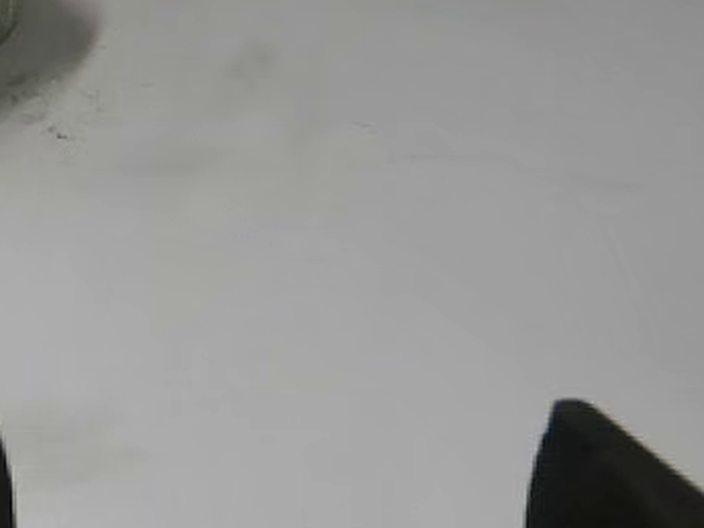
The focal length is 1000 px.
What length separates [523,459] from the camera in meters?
0.343

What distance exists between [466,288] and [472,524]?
0.100 m

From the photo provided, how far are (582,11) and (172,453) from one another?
326 mm

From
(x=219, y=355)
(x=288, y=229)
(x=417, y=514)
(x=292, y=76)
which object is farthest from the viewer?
(x=292, y=76)

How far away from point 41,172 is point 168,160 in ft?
0.173

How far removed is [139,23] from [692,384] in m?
0.299

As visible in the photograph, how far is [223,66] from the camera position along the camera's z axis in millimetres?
469

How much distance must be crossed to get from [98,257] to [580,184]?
206mm

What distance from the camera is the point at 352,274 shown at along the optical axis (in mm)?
390

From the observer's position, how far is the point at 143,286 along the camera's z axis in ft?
1.233

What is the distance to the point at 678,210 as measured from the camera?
1.420 ft

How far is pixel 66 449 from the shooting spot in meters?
0.326

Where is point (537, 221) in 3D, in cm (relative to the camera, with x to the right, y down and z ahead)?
(7.6, -1.8, 42.0)

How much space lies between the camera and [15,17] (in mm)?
455

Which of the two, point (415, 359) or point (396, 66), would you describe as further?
point (396, 66)

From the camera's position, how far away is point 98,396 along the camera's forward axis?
34.1 cm

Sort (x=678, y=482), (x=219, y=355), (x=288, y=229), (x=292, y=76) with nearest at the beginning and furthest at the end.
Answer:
1. (x=678, y=482)
2. (x=219, y=355)
3. (x=288, y=229)
4. (x=292, y=76)

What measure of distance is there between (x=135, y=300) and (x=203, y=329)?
0.094 feet

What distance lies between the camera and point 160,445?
0.331 m

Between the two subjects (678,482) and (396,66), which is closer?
(678,482)

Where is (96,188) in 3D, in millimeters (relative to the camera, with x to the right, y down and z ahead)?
(-105, -31, 408)

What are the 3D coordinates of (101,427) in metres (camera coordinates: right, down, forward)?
(-0.085, 0.055, 0.334)
